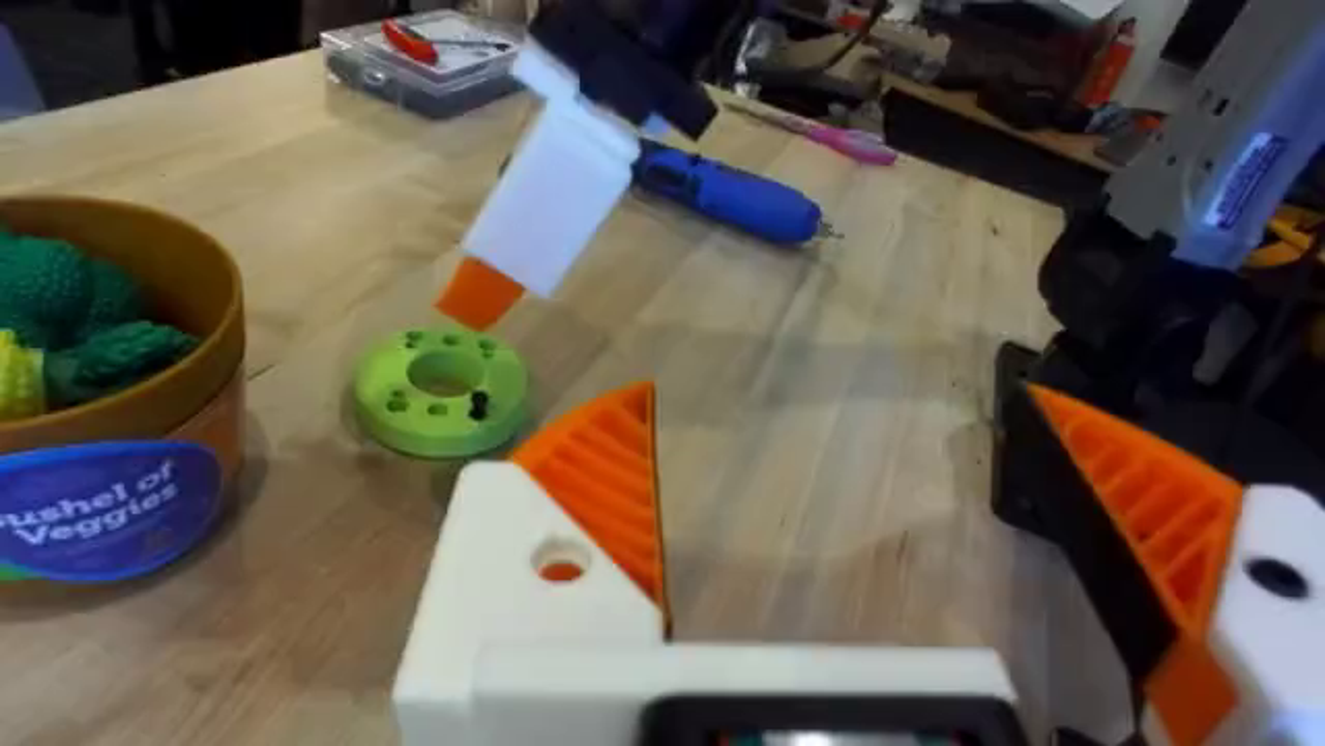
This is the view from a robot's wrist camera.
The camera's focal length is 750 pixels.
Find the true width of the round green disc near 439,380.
It measures about 8.3 cm.
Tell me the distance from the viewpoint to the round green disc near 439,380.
Maybe 40.7 cm.
